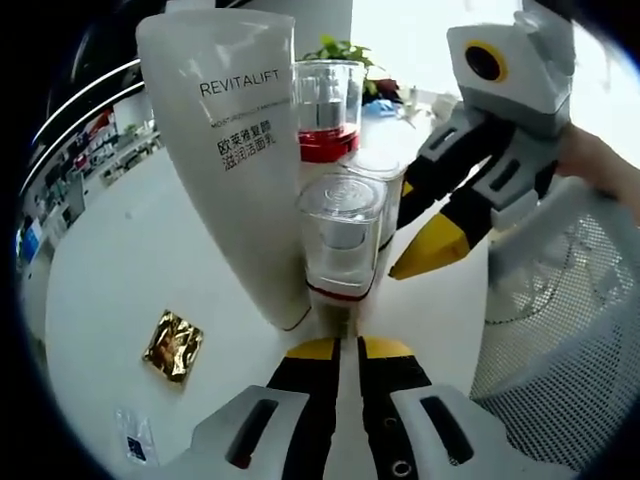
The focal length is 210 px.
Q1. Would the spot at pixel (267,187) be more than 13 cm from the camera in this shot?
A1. No

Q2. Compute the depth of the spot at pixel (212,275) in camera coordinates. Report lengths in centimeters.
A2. 18.6 cm.

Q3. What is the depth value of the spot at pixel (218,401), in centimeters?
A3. Approximately 10.6 cm.

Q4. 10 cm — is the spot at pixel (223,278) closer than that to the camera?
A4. No

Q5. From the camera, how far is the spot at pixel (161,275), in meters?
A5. Its depth is about 0.180 m.

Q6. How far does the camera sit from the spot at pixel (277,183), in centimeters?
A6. Close to 7.0 cm.

